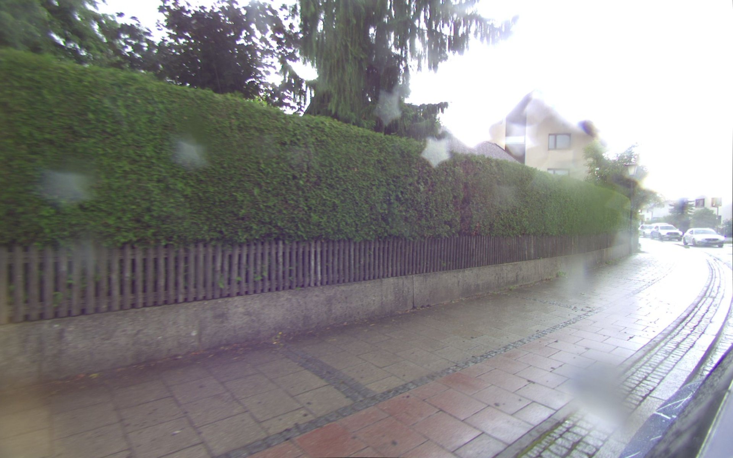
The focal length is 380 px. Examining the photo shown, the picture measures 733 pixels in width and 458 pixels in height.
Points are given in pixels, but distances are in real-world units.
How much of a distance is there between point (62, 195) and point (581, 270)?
37.8 ft

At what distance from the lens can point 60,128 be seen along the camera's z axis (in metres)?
3.01

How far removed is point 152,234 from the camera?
3.47 m

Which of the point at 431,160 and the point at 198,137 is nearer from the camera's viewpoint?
the point at 198,137

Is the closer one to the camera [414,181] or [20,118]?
[20,118]

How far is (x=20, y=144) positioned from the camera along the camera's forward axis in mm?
2850

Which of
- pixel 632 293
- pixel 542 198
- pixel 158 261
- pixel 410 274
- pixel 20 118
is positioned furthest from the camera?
pixel 542 198

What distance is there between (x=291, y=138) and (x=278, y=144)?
0.63ft

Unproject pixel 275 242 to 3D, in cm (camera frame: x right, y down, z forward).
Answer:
(-99, 20, 434)

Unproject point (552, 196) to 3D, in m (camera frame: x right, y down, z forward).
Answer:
(4.64, -0.65, 9.22)

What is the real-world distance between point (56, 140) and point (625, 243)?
19.4 metres

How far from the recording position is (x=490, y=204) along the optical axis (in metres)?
7.24

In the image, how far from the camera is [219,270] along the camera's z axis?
390 cm

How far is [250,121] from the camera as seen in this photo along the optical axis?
406 cm

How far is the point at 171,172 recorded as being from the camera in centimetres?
353

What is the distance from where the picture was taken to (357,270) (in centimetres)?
514

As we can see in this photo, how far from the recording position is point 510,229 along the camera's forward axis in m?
7.88

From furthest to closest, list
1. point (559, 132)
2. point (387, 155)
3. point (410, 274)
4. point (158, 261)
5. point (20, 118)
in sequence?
point (559, 132) > point (410, 274) > point (387, 155) > point (158, 261) > point (20, 118)

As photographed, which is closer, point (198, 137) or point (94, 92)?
point (94, 92)

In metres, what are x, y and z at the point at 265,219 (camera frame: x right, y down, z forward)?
(-1.06, -0.06, 4.17)

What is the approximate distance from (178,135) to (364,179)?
7.71 ft

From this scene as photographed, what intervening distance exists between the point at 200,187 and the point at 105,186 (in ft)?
2.49

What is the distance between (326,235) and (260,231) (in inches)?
35.7
